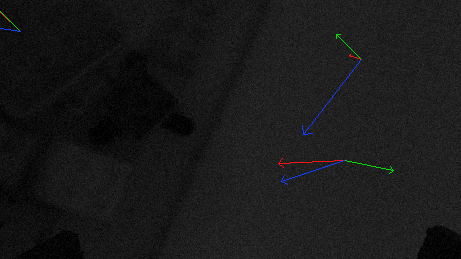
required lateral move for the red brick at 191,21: left
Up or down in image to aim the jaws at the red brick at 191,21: up
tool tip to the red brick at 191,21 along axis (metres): 0.15
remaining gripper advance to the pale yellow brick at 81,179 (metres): 0.08
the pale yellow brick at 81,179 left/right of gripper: left
